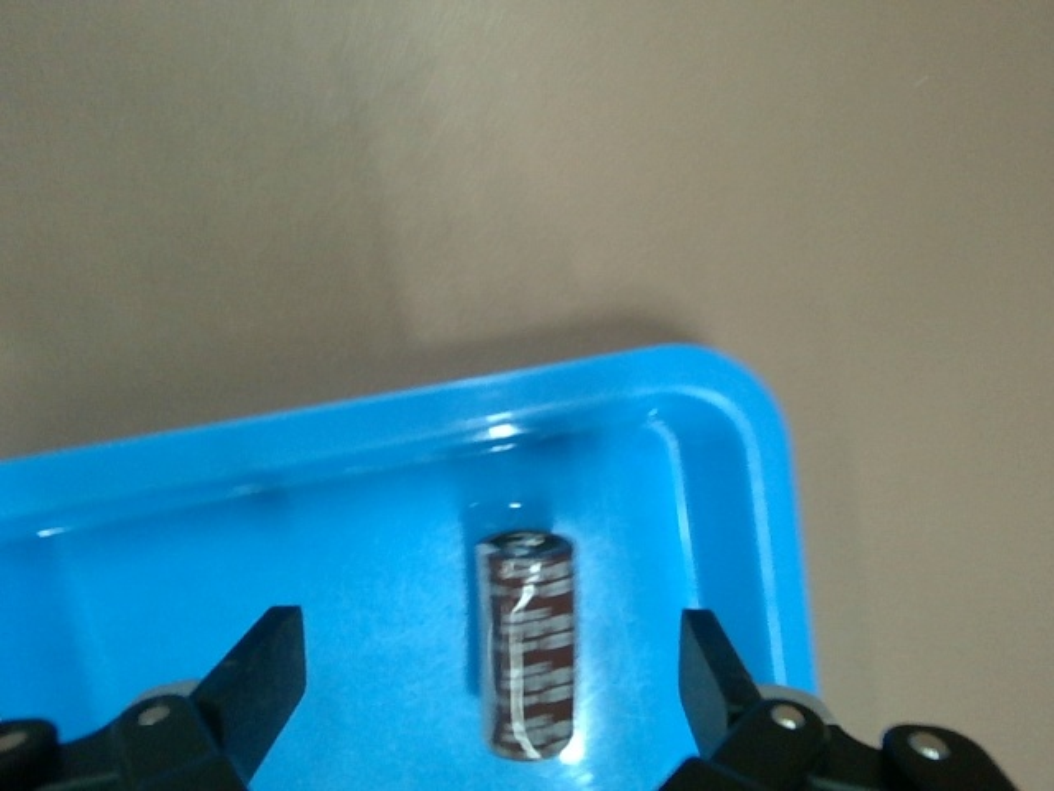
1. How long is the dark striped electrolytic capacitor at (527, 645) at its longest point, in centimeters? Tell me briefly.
That's around 6.6 cm.
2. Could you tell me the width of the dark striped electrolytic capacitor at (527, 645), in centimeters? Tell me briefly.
Around 2.8 cm across.
